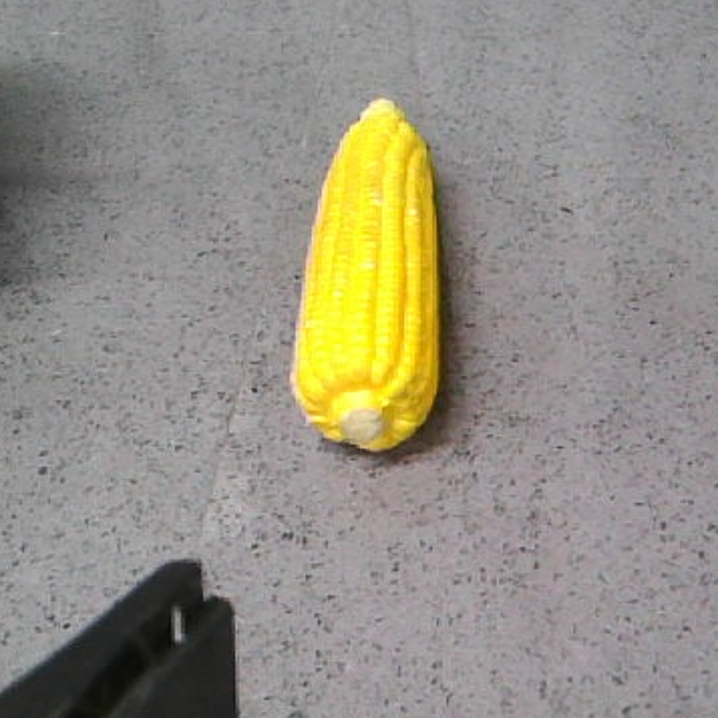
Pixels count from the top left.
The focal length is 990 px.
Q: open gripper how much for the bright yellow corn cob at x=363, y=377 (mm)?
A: approx. 47mm
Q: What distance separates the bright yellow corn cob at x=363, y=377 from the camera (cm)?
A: approx. 31.3cm
